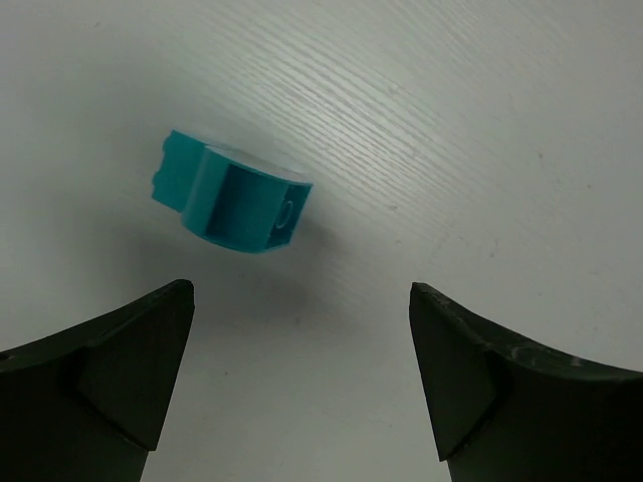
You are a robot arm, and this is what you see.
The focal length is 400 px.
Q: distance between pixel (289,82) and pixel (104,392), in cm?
The distance is about 15.6 centimeters.
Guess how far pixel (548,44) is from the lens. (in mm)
Maybe 199 millimeters.
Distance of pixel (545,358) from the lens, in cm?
It's 7.6 centimeters away.
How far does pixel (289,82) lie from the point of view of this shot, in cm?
It's roughly 19.1 centimeters from the lens.
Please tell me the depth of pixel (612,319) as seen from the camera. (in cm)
About 25.0 centimeters from the camera.
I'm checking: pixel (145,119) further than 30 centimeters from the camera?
no
